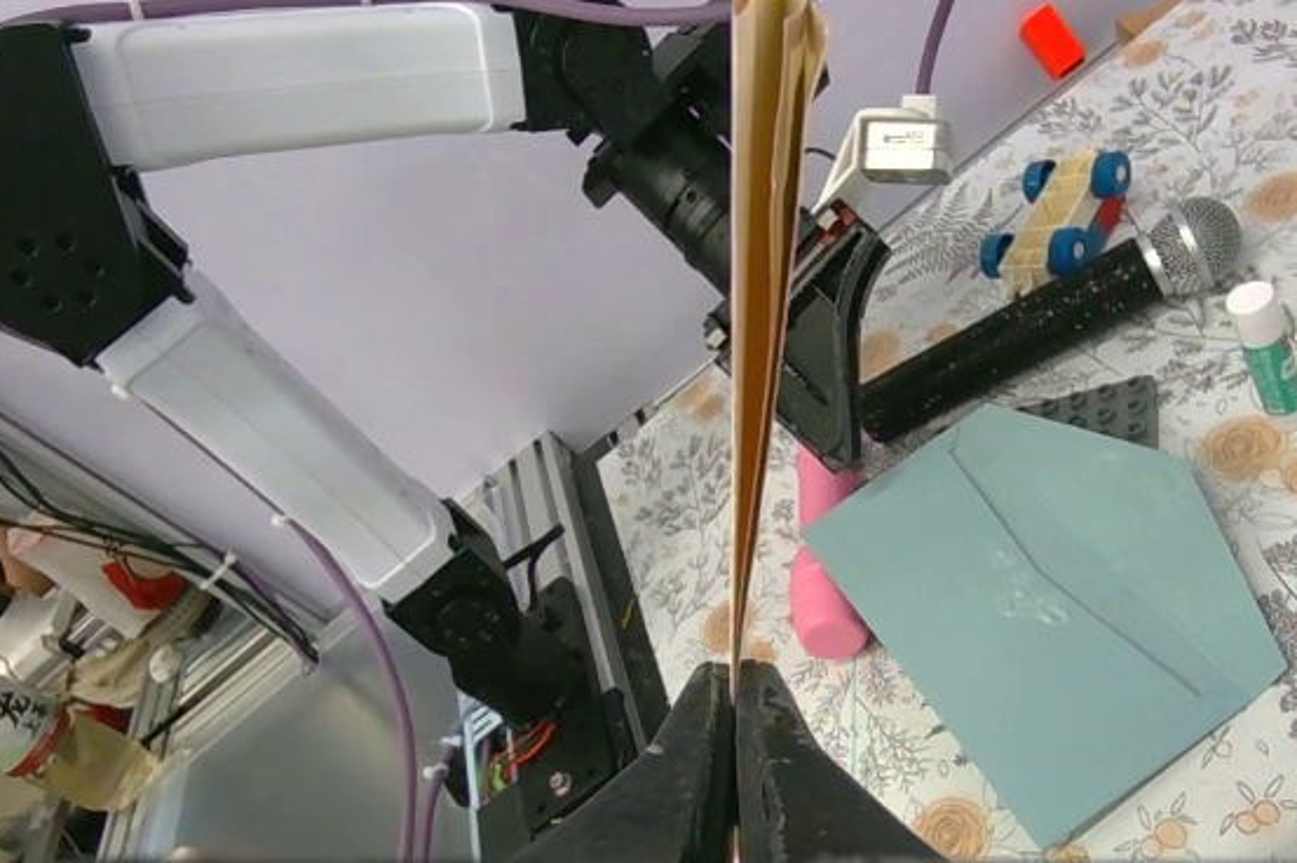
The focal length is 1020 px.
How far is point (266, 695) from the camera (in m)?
0.945
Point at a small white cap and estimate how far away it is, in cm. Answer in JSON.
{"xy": [1255, 308], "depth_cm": 43.3}
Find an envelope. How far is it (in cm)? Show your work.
Location: (1028, 556)
Edge pixels: (922, 694), (1197, 490)
Size in pixels = √((1197 - 922)² + (694 - 490)²) = 342 px
Real size ≈ 16.0 cm
Depth = focal length × real size / size in pixels = 1020 × 16.0 / 342 = 47.7 cm
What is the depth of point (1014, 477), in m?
0.526
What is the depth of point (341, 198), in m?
0.754
